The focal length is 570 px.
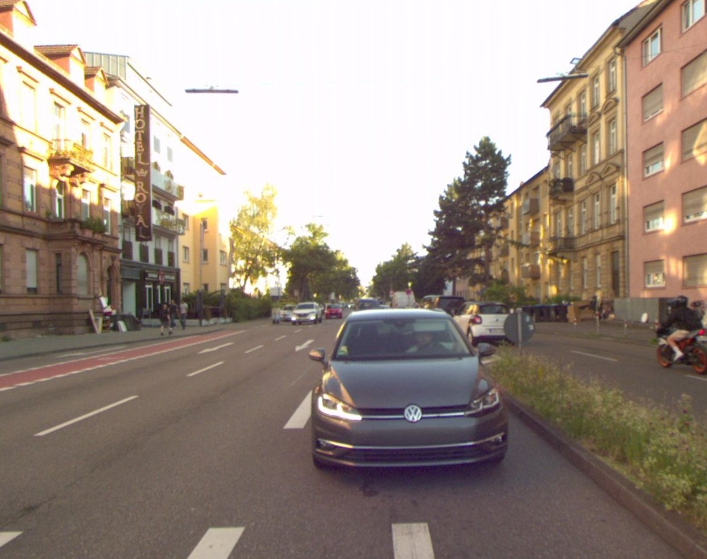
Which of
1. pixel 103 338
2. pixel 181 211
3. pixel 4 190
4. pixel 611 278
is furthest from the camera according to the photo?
pixel 181 211

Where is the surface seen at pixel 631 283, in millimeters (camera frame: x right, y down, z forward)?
(15353, 300, 30655)

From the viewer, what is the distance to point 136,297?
3828 centimetres

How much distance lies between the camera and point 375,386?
522 cm

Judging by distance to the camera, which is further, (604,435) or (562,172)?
(562,172)

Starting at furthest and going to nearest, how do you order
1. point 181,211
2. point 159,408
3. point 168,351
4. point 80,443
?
point 181,211 → point 168,351 → point 159,408 → point 80,443

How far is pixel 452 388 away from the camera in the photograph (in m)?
5.12

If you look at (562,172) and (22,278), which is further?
(562,172)

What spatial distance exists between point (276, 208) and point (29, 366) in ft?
128

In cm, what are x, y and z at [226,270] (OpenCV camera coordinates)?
(-1180, -67, 5399)

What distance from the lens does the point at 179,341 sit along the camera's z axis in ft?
89.3

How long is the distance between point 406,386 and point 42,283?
27.3 m

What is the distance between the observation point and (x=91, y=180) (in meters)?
32.5

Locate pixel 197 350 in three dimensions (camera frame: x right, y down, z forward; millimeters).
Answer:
(-5841, 2708, 21570)

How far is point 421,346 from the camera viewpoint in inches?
261

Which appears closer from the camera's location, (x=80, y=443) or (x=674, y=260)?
(x=80, y=443)

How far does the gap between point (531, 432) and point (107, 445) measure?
5.19 m

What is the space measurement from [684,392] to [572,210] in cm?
3167

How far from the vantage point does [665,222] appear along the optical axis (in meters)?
27.1

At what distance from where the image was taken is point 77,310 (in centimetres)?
2837

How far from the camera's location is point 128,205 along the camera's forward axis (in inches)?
1437

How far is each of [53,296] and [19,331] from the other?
2895 mm

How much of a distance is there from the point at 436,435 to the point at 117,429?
5.53 m
